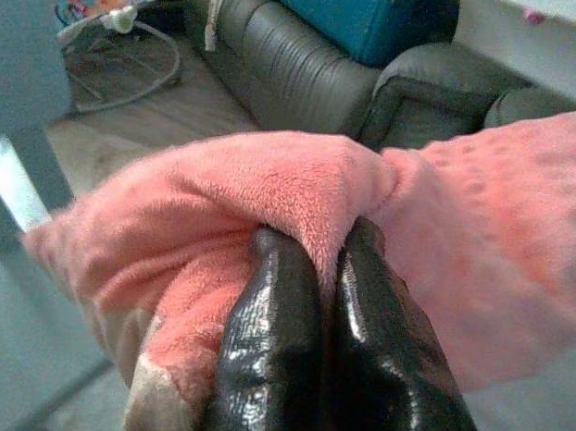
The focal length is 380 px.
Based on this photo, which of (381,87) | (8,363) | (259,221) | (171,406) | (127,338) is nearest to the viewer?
(171,406)

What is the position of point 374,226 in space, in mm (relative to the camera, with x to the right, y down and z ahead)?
(20, 3, 89)

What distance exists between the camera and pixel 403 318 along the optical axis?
6.2cm

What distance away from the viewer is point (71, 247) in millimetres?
145

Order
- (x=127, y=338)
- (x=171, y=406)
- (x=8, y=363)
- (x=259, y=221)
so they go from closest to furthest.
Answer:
1. (x=171, y=406)
2. (x=259, y=221)
3. (x=127, y=338)
4. (x=8, y=363)

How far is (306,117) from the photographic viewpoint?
3.158ft

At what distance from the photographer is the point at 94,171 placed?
105.6 centimetres

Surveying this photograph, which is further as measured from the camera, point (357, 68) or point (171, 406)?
point (357, 68)

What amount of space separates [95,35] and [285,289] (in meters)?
1.381

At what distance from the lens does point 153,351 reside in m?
0.068

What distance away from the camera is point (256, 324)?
0.197 ft

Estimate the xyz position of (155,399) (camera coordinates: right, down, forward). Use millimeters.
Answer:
(-21, 30, 60)

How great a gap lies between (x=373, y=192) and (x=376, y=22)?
0.824 meters

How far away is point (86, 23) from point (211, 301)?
51.19 inches

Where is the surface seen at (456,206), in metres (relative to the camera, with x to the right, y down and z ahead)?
(0.066, -0.003, 0.149)

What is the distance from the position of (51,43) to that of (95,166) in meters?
0.644

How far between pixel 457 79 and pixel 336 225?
71.4cm

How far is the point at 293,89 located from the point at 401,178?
907 millimetres

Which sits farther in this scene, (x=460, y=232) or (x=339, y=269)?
(x=460, y=232)

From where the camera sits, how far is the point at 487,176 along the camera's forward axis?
0.188 metres

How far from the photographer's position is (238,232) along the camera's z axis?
0.102 m

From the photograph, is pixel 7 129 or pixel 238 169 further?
pixel 7 129

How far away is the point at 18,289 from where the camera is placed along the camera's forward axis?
1.725ft
